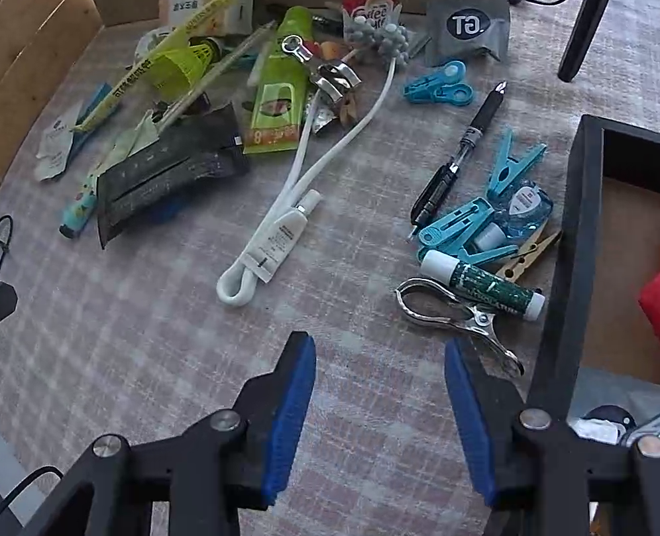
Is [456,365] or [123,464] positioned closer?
[123,464]

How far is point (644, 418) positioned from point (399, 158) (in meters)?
0.230

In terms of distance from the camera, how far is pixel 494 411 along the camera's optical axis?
3.17 inches

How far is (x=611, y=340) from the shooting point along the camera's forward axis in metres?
0.188

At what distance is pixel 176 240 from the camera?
1.008 feet

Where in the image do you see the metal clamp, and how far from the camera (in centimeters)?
(454, 316), 21.7 centimeters

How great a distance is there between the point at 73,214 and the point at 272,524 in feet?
1.029

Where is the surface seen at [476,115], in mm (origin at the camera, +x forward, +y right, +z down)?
(265, 104, -109)

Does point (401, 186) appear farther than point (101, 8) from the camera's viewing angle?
No

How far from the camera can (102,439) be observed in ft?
0.235

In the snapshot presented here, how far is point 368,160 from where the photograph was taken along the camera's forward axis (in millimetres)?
279

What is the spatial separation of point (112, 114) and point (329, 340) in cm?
36.5

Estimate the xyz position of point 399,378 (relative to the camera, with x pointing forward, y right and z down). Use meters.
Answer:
(0.227, 0.039, 0.064)

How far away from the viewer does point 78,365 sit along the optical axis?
11.89 inches

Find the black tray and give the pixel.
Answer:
(560,260)

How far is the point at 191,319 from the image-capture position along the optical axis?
0.921 feet

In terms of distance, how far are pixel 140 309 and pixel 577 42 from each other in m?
0.393

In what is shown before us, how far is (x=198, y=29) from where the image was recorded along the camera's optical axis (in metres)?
0.318

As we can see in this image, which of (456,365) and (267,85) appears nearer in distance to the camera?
(456,365)
